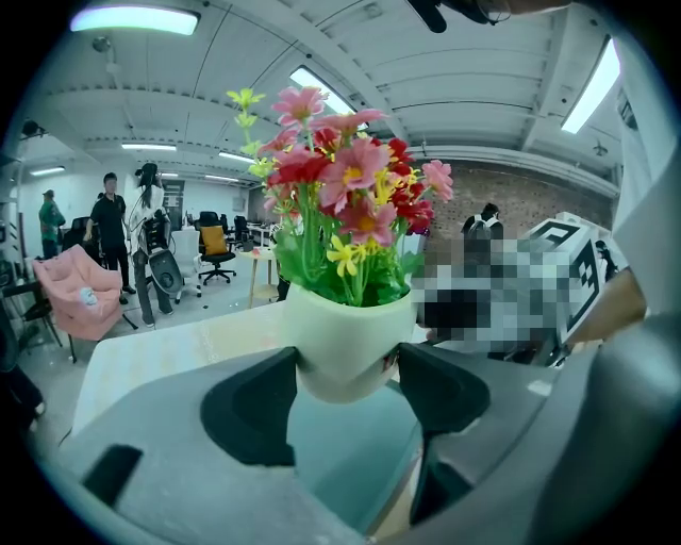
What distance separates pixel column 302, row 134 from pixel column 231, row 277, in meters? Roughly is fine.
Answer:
about 3.1 m
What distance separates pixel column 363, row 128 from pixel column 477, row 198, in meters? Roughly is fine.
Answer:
about 2.0 m
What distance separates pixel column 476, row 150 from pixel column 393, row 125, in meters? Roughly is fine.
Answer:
about 1.3 m
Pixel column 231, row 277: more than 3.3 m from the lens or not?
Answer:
no
